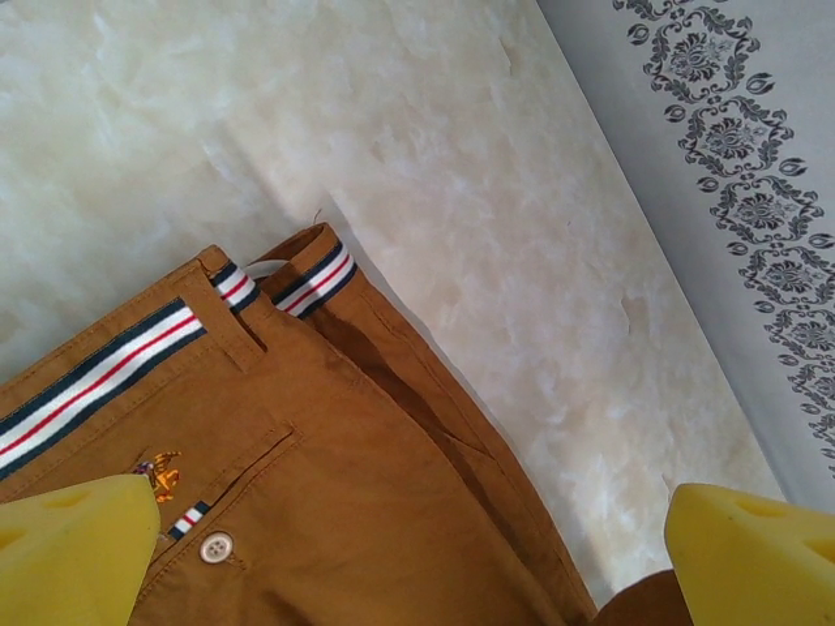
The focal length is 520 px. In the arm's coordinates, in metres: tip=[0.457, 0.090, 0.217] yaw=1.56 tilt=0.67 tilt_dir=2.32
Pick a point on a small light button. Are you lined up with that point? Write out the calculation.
Small light button: pixel (215, 549)
Going straight down, the gripper lands at: (243, 391)
Gap right in the picture ~ -0.008 m
Gap up in the picture ~ -0.079 m
Picture right, in the arm's axes = (cos(yaw), sin(yaw)) = (cos(1.56), sin(1.56)) = (0.011, 1.000)
Picture up, in the arm's axes = (-sin(yaw), cos(yaw)) = (-1.000, 0.011)
Move = gap right * picture right + gap up * picture up = -0.008 * (0.011, 1.000) + (-0.079) * (-1.000, 0.011) = (0.079, -0.009) m
Target = tip + move = (0.457, 0.090) + (0.079, -0.009) = (0.536, 0.081) m
Distance to move = sqrt(0.079**2 + (-0.009)**2) = 0.080 m
Lined up (within 0.02 m)? 0.080 >= 0.02, so no
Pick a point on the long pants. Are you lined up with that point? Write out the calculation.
Long pants: pixel (328, 496)
Going straight down, the gripper lands at: (243, 391)
Gap right in the picture ~ 0.045 m
Gap up in the picture ~ -0.060 m
Picture right, in the arm's axes = (cos(yaw), sin(yaw)) = (cos(1.56), sin(1.56)) = (0.011, 1.000)
Picture up, in the arm's axes = (-sin(yaw), cos(yaw)) = (-1.000, 0.011)
Move = gap right * picture right + gap up * picture up = 0.045 * (0.011, 1.000) + (-0.060) * (-1.000, 0.011) = (0.060, 0.044) m
Target = tip + move = (0.457, 0.090) + (0.060, 0.044) = (0.517, 0.134) m
Distance to move = sqrt(0.060**2 + 0.044**2) = 0.074 m
Lined up (within 0.02 m)? 0.074 >= 0.02, so no
